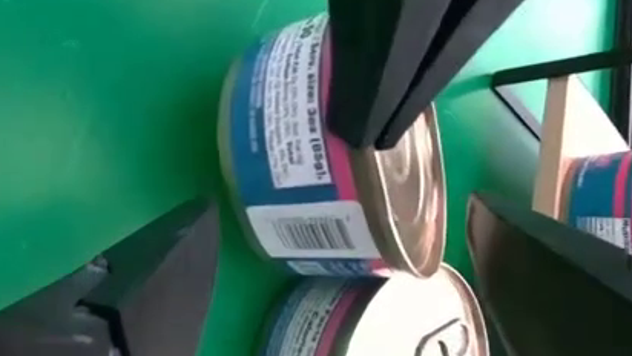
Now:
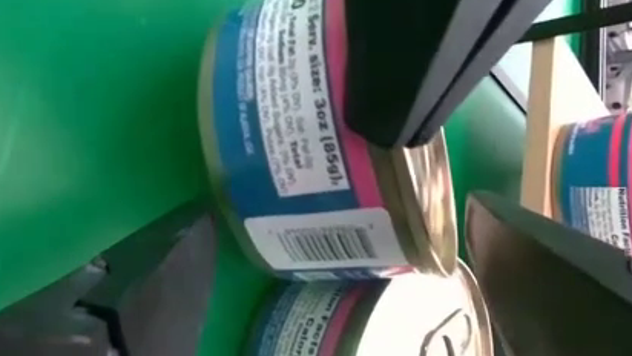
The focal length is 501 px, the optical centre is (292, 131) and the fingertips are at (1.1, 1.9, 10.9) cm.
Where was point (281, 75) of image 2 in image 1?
[284, 89]
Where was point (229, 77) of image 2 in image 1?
[244, 90]
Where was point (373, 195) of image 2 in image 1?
[349, 189]
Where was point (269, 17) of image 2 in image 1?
[281, 44]
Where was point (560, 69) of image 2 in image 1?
[574, 106]
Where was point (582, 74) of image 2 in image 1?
[600, 112]
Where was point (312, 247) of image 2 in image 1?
[300, 236]
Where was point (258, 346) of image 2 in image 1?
[269, 336]
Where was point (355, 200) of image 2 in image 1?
[335, 193]
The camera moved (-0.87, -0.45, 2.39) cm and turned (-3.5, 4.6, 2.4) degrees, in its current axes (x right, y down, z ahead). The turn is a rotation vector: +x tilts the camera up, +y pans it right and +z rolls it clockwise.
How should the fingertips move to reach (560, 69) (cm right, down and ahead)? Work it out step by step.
Match in image 1: (574, 106)
Lens distortion: small
With the camera's turn undone = (574, 106) rotated by (3.5, -4.6, -2.4) degrees = (523, 66)
Parallax in x = 523 − 560 = -37 px
Pixels from centre = 523 − 292 = 231 px
Depth = (focal length × move right − pixels from centre × move ahead) / parallax = (501 × (-0.87) − 231 × 2.39) / (-37) = (-435.87 − 552.09) / (-37) = -987.96 / (-37) = 26.7 cm
Right of the camera = (x − centre x) × depth / focal length = (560 − 292) × 26.7 / 501 = 14.3 cm
Down from the camera = (y − centre y) × depth / focal length = (69 − 131) × 26.7 / 501 = -3.3 cm
From the fingertips = (right, down, depth) − fingertips = (14.3, -3.3, 26.7) − (1.1, 1.9, 10.9) = (13.2, -5.2, 15.8) cm
If I closed now, would that point be between the fingertips? no
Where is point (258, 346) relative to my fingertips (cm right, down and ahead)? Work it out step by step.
Match in image 1: (269, 336)
Lens distortion: small
With the camera's turn undone = (269, 336) rotated by (3.5, -4.6, -2.4) degrees = (237, 304)
Parallax in y = 304 − 346 = -42 px
Pixels from centre = 304 − 131 = 173 px
Depth = (focal length × move down − pixels from centre × move ahead) / parallax = (501 × (-0.45) − 173 × 2.39) / (-42) = (-225.45 − 413.47) / (-42) = -638.92 / (-42) = 15.2 cm
Right of the camera = (x − centre x) × depth / focal length = (258 − 292) × 15.2 / 501 = -1.0 cm
Down from the camera = (y − centre y) × depth / focal length = (346 − 131) × 15.2 / 501 = 6.5 cm
From the fingertips = (right, down, depth) − fingertips = (-1.0, 6.5, 15.2) − (1.1, 1.9, 10.9) = (-2.1, 4.6, 4.3) cm
If I closed now, would that point be between the fingertips? no
